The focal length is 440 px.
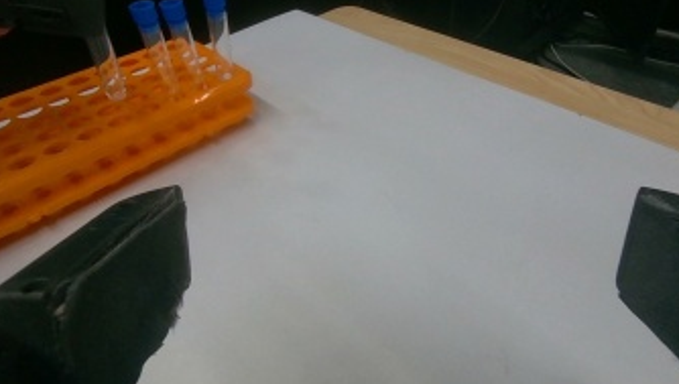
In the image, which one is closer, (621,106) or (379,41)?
(621,106)

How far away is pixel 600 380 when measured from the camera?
0.21m

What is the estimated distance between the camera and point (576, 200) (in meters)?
0.30

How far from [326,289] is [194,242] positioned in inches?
3.93

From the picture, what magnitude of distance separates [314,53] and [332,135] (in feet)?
0.53

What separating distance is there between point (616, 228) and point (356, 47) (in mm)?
335

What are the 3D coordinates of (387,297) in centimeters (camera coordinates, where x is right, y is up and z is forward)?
(2.8, -6.2, 26.0)

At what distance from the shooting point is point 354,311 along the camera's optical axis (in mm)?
255

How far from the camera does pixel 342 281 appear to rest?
0.889 feet

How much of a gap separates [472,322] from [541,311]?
40 mm

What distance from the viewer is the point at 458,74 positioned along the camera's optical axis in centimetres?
44.5

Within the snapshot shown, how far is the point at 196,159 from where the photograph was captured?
0.37 m

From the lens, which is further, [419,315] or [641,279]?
[419,315]

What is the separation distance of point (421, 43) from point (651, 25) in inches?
49.69

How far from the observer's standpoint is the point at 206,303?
0.27 m

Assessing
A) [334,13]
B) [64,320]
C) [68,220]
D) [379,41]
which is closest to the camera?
[64,320]

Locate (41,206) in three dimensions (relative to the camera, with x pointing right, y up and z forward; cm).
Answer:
(-20.4, -1.0, 31.1)

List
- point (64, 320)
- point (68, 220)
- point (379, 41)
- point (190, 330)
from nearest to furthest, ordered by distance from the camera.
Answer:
1. point (64, 320)
2. point (190, 330)
3. point (68, 220)
4. point (379, 41)

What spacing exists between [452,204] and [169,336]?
19.7 centimetres

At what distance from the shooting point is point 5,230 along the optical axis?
0.985 ft

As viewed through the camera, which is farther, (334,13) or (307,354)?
(334,13)

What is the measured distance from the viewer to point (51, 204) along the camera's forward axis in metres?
0.31

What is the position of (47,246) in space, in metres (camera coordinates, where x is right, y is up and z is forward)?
(-0.198, -0.037, 0.308)
